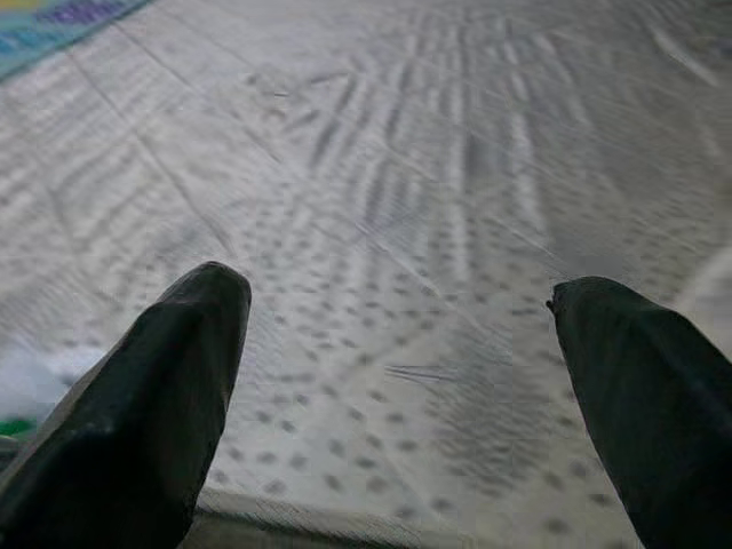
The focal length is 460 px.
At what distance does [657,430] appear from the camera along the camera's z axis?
69mm

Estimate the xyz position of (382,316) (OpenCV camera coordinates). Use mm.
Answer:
(12, 29, 314)

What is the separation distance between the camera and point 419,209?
1.312 ft

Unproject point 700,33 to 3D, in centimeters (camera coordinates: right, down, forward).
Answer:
(54.4, -38.8, 74.7)

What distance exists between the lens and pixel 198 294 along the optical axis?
82 mm

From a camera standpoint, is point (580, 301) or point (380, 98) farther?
point (380, 98)

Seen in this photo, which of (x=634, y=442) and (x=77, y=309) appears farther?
(x=77, y=309)

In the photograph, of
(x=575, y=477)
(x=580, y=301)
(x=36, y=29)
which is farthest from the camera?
(x=36, y=29)

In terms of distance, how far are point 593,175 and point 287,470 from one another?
0.381 metres

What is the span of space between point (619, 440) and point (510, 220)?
329 mm

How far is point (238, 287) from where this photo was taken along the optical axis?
9.7 centimetres

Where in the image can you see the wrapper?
(23, 390)

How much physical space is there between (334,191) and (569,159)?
0.239 meters

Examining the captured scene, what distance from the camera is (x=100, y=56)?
0.683 m

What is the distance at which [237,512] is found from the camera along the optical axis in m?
0.228

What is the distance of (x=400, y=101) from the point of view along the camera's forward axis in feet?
1.826

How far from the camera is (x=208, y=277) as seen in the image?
91 mm

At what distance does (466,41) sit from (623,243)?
48.0cm
